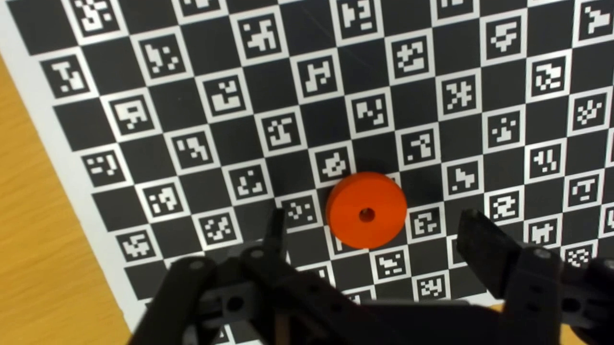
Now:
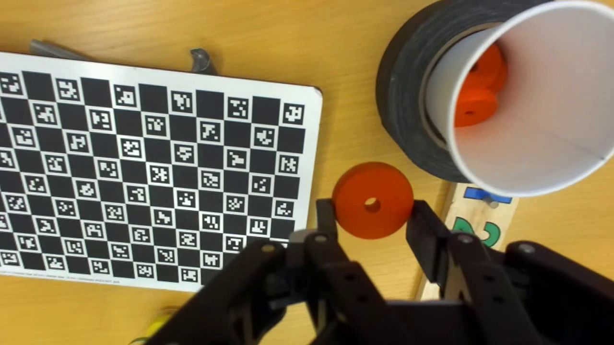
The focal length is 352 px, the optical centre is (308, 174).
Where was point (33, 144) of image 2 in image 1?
[242, 105]
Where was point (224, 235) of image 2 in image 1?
[566, 179]
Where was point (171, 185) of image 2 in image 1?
[477, 110]
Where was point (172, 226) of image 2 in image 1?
[478, 190]
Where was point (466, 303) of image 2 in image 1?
on the gripper
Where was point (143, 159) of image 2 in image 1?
[431, 73]
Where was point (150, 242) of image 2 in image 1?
[440, 232]
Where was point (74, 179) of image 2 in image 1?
[312, 152]
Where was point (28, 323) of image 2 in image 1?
out of view
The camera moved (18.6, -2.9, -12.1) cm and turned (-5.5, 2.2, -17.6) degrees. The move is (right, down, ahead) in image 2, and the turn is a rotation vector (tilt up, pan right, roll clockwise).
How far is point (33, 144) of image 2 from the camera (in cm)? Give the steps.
In image 1: (242, 105)
Lens distortion: small
With the camera's turn undone = (242, 105) rotated by (5.5, -2.2, 17.6) degrees = (256, 49)
Shift in x = 256 - 33 = 223 px
Pixels from centre = 256 - 308 = -52 px
Depth = (focal length × move right - pixels from centre × move ahead) / shift = (352 × 18.6 - (-52) × (-12.1)) / 223 = (6547.2 - 629.2) / 223 = 5918 / 223 = 26.5 cm
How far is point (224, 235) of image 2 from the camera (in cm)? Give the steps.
In image 1: (566, 179)
Lens distortion: small
With the camera's turn undone = (566, 179) rotated by (5.5, -2.2, 17.6) degrees = (536, 219)
Shift in x = 536 - 224 = 312 px
Pixels from centre = 536 - 308 = 228 px
Depth = (focal length × move right - pixels from centre × move ahead) / shift = (352 × 18.6 - 228 × (-12.1)) / 312 = (6547.2 - (-2758.8)) / 312 = 9306 / 312 = 29.8 cm
